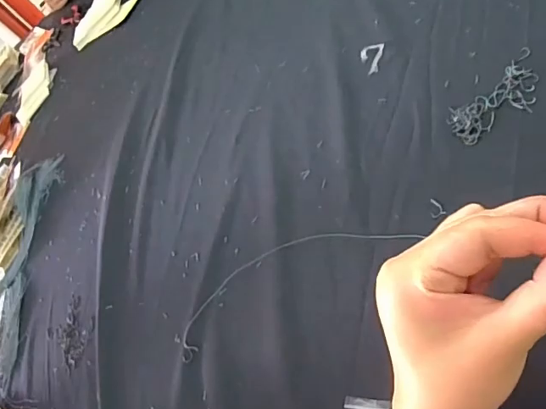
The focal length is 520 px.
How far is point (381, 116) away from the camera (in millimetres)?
430

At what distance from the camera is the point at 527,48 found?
0.382 metres

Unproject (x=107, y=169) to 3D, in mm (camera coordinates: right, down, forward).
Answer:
(-215, -48, 639)

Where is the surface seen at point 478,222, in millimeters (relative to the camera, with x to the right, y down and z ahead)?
(85, 7, 204)

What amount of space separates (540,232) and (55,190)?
672 mm

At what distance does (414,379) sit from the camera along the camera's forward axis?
0.217m

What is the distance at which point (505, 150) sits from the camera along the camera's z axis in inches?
13.78

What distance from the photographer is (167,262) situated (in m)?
0.495

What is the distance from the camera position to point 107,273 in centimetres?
54.0

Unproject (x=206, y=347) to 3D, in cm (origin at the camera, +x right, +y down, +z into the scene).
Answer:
(-5.9, 11.4, 42.0)

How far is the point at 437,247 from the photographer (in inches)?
8.15

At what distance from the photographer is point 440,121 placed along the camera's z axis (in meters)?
0.394

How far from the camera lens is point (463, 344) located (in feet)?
0.653

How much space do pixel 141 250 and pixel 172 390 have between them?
0.156 metres

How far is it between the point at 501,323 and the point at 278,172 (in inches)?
11.68
